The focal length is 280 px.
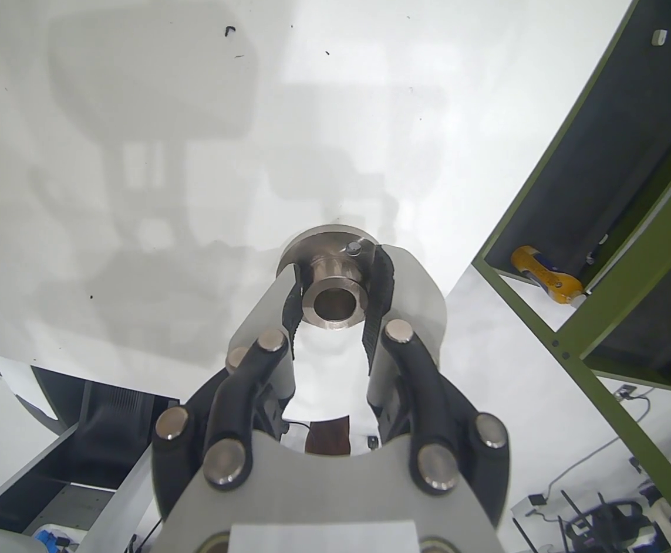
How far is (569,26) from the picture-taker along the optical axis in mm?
85

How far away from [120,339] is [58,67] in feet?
0.449

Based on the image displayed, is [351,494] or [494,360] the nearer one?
[351,494]

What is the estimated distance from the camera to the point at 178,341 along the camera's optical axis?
0.164 meters

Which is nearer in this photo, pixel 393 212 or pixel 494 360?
pixel 393 212

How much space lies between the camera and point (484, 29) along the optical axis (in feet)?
0.287

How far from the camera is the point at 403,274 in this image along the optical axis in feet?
0.342

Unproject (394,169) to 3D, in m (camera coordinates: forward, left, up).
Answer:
(0.113, -0.023, 0.043)

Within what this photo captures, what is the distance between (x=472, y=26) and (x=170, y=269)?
0.159 m

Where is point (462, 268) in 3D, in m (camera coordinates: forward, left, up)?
(0.138, -0.062, 0.003)

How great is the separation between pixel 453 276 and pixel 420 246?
0.084 ft

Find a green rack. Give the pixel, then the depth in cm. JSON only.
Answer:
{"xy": [620, 205], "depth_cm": 64.4}

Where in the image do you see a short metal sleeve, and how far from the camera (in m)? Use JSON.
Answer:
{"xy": [331, 301], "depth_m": 0.124}

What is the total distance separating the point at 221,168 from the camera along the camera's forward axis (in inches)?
4.40

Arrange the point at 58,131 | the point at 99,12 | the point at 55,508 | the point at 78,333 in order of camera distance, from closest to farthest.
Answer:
1. the point at 99,12
2. the point at 58,131
3. the point at 78,333
4. the point at 55,508

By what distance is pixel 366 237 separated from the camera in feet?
0.408

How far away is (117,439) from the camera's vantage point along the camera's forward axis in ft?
2.047

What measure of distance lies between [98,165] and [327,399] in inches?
7.06

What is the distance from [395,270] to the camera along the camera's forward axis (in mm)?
105
